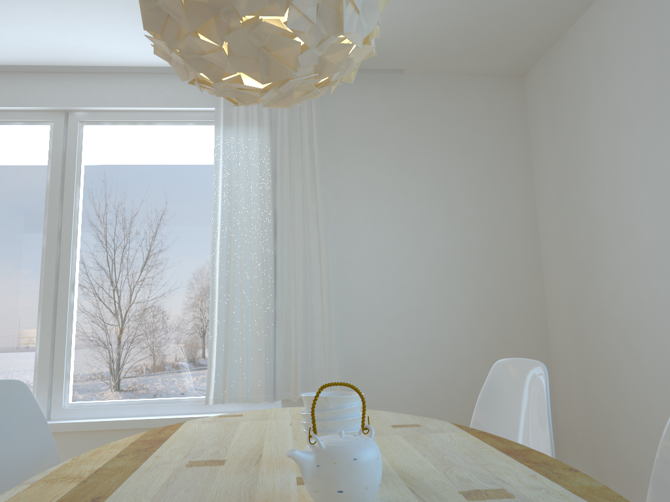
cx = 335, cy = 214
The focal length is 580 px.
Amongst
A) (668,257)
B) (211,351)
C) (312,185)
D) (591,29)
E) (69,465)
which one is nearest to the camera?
(69,465)

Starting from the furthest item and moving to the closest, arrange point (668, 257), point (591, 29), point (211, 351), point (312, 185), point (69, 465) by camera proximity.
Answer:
1. point (312, 185)
2. point (211, 351)
3. point (591, 29)
4. point (668, 257)
5. point (69, 465)

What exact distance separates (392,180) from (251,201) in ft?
3.05

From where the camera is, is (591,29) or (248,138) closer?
(591,29)

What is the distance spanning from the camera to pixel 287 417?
6.75ft

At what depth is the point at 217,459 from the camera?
1.43 metres

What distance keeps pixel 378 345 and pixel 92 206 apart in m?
2.01

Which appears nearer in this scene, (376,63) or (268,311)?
(268,311)

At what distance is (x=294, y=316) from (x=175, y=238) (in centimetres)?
93

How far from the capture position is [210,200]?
376cm

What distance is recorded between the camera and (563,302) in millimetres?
3504

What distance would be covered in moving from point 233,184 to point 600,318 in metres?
2.25

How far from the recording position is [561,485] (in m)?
1.11

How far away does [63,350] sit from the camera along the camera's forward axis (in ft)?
11.4

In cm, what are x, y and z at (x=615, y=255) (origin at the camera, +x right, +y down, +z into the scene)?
(143, 21, 295)

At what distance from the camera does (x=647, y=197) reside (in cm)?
268

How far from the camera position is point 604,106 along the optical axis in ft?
9.94

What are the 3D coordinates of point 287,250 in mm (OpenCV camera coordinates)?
(-293, 224, 3581)

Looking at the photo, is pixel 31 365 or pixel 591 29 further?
pixel 31 365

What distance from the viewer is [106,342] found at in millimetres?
3535

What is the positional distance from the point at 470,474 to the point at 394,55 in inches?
113

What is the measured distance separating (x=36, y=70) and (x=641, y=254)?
12.1 ft

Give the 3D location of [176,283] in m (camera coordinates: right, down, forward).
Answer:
(-0.99, 0.43, 3.64)
